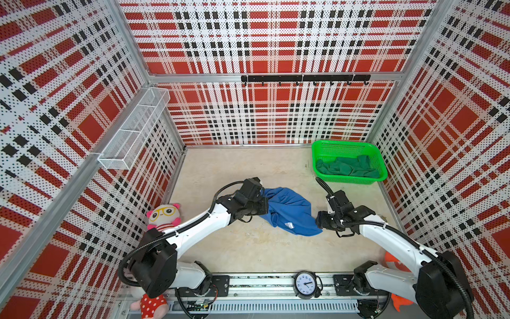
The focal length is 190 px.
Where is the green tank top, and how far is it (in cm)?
(360, 166), 110.9 cm
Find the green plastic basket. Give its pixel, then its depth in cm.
(348, 162), 114.7 cm
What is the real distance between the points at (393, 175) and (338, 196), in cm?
54.7
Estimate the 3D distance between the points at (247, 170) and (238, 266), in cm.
49.8
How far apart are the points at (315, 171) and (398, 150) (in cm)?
42.6
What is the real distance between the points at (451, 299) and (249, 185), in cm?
53.9
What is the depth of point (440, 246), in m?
0.753
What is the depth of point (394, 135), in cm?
101.2
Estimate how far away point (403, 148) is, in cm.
94.6
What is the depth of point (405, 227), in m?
0.945
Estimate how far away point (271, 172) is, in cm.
111.5
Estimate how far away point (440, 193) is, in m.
0.747
